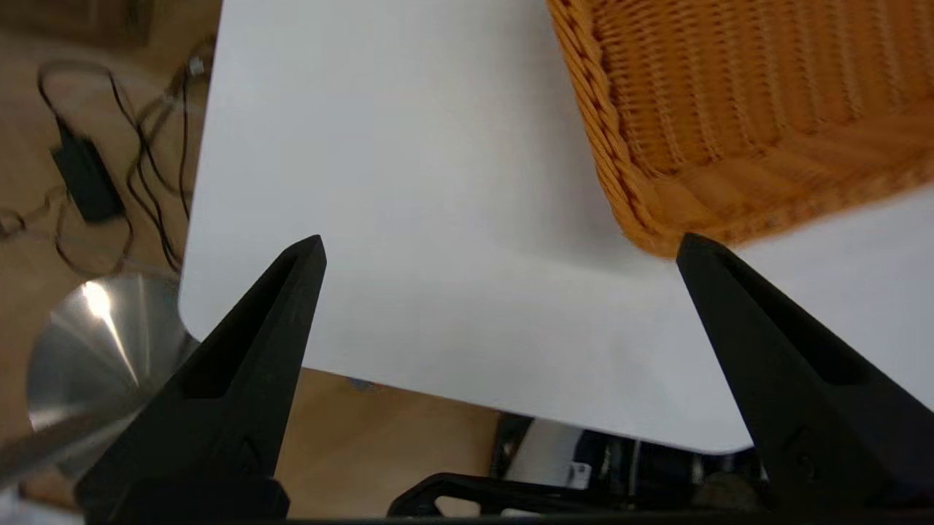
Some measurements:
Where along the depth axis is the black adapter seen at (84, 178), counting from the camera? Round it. 42 inches
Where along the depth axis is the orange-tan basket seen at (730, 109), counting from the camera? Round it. 12 inches
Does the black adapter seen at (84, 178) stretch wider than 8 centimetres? yes
